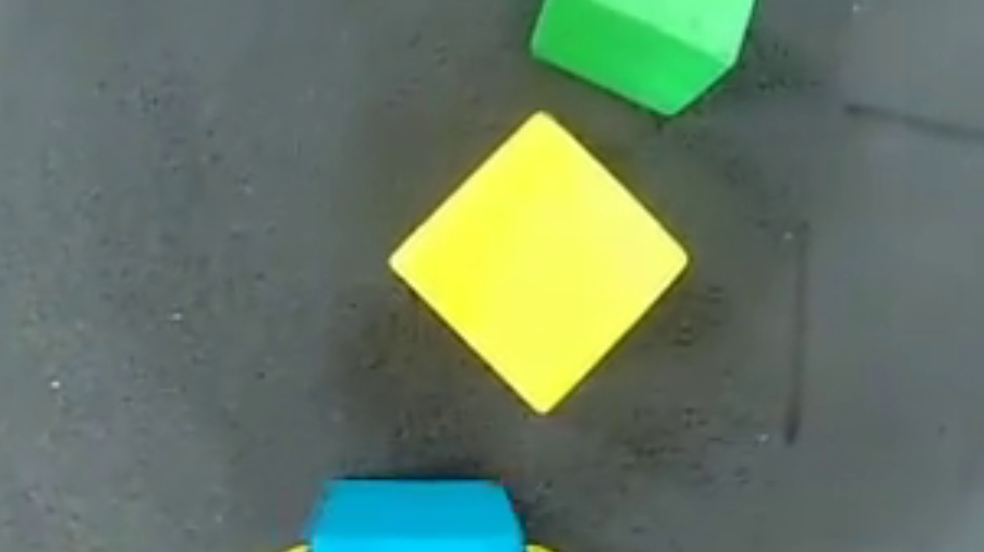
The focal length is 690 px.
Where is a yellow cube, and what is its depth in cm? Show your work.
Location: (541, 262)
Edge pixels: (463, 183), (618, 338)
Apparent span = sqrt((618 - 463)**2 + (338 - 183)**2) = 219 px
Real span ~ 2.9 cm
Depth = focal length * real span / apparent span = 690 * 2.9 / 219 = 9.1 cm
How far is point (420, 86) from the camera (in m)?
0.120
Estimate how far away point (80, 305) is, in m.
0.121
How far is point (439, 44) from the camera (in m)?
0.120
